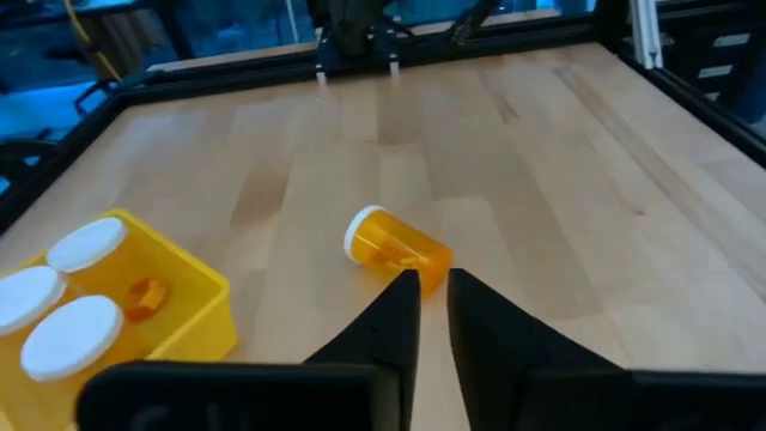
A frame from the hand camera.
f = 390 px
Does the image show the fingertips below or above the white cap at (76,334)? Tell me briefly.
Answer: In the image, the fingertips are above the white cap at (76,334).
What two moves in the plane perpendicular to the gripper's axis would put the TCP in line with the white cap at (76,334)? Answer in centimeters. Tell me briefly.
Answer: Go 17.2cm to the left and 6.9cm down.
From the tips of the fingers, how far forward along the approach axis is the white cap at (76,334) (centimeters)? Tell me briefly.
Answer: Estimated 7.0cm.
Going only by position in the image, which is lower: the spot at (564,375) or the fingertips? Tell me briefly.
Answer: In the image, the spot at (564,375) appears lower than the fingertips.
